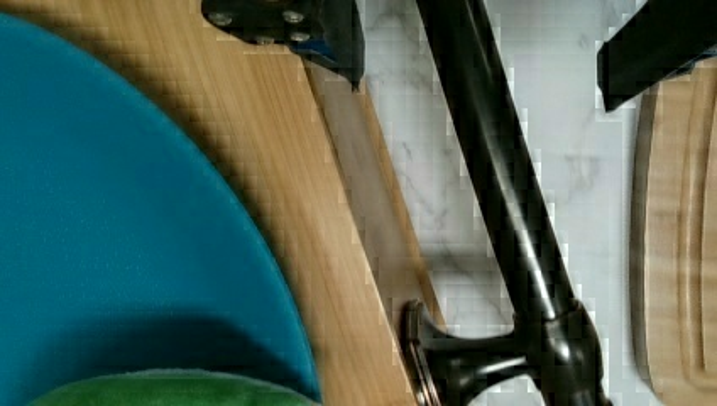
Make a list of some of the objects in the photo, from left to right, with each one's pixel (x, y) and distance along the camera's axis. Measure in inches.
1. blue round plate: [124, 247], 6.0 in
2. wooden cutting board: [306, 154], 5.8 in
3. wooden cutting board: [673, 239], 9.5 in

